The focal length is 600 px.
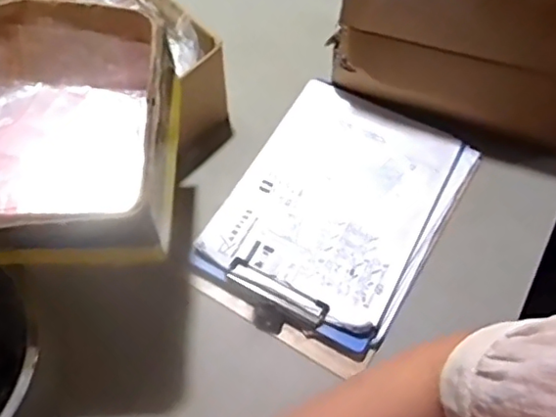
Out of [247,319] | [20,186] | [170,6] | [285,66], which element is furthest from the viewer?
[285,66]

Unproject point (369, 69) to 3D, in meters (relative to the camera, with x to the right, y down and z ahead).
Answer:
(0.109, -0.165, 0.717)

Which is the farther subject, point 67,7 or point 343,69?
point 343,69

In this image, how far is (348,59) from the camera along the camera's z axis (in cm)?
72.6

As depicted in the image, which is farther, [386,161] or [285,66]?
[285,66]

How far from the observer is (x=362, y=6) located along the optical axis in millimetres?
666

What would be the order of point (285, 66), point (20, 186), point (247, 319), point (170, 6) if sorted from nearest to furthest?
point (20, 186) → point (247, 319) → point (170, 6) → point (285, 66)

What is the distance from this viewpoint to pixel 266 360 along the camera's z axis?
0.620 m

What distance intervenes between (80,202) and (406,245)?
1.144 feet

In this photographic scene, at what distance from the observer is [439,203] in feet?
2.299

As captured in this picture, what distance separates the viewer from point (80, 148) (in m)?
0.588

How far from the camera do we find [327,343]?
61.5 cm

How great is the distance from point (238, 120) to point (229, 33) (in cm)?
15.8

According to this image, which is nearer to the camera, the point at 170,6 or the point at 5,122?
the point at 5,122

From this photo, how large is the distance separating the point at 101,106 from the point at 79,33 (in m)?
0.071

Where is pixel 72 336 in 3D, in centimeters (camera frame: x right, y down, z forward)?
(-20.8, 13.0, 61.0)

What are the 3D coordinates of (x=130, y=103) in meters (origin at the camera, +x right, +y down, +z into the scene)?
(-0.148, -0.106, 0.603)

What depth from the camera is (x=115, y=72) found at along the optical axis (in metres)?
0.600

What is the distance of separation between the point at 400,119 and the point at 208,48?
0.254m

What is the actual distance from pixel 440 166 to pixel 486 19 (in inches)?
6.86

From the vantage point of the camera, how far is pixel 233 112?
0.786 meters

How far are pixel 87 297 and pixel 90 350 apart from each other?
2.15 inches

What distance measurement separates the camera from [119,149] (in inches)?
23.19
